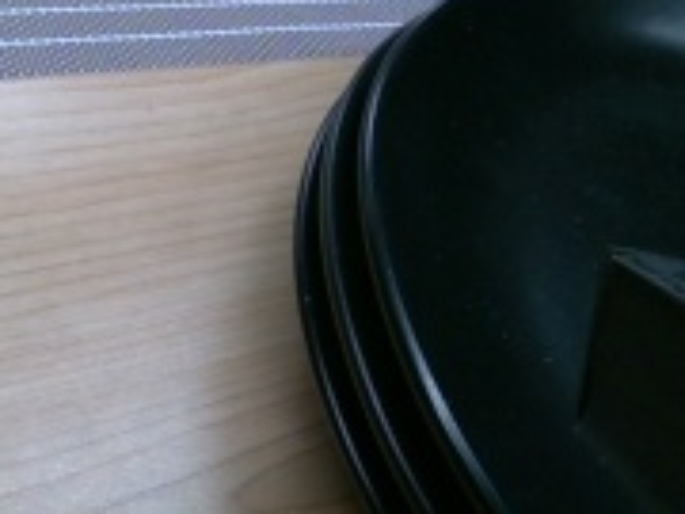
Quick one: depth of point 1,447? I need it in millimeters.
Approx. 140 millimeters

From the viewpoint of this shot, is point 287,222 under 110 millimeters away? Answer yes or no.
No

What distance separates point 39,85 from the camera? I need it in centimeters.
Approx. 19.5 centimeters

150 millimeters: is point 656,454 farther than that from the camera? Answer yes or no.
No

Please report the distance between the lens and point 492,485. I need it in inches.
Approx. 4.6 inches

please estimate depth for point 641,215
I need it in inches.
Approx. 8.0 inches

